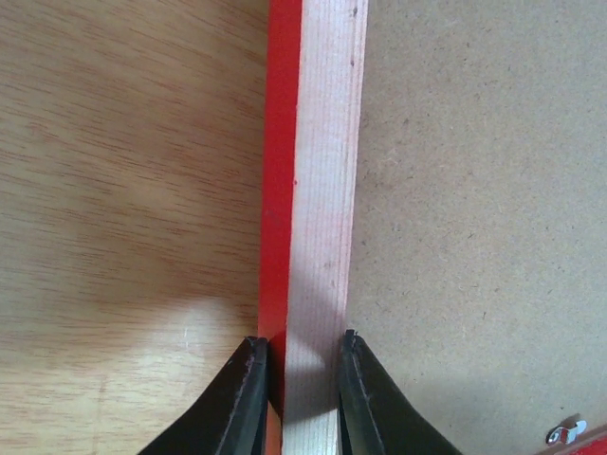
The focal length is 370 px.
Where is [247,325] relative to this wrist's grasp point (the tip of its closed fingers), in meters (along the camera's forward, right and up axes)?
(0.028, -0.018, 0.000)

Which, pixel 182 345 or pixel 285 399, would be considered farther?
pixel 182 345

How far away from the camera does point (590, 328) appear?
0.643ft

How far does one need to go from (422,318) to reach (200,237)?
3.85 inches

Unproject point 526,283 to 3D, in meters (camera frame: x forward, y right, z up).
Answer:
(0.174, 0.107, -0.028)

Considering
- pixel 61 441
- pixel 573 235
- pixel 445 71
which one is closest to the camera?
pixel 61 441

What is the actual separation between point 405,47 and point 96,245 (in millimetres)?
115

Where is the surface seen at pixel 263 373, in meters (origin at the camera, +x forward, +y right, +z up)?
(0.082, -0.008, -0.033)

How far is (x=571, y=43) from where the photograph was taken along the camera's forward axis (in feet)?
0.50

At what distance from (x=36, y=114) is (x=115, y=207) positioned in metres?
0.03

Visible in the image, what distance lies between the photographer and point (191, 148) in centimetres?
10.3

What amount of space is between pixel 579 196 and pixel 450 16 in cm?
11.1

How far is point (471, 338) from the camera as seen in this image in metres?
0.17

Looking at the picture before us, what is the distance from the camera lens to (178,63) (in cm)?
9.7

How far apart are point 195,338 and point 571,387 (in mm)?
204

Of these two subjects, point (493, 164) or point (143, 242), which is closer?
point (143, 242)

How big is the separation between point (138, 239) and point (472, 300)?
0.453 feet

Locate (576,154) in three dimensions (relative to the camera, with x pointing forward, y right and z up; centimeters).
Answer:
(17.0, 12.7, 3.2)

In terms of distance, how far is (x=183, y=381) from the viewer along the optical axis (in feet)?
0.39

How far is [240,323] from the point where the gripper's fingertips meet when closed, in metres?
0.03

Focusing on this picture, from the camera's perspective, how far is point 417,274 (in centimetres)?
14.9

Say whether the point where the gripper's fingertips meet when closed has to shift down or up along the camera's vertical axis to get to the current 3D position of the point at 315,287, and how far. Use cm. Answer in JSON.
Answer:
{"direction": "up", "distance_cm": 2.0}

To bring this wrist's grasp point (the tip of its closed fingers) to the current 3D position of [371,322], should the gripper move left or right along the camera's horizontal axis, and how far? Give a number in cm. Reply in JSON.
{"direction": "right", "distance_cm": 2.7}

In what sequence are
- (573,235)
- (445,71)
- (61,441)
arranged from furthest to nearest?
(573,235) > (445,71) > (61,441)

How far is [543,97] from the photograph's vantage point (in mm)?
155

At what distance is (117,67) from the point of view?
9.2 cm
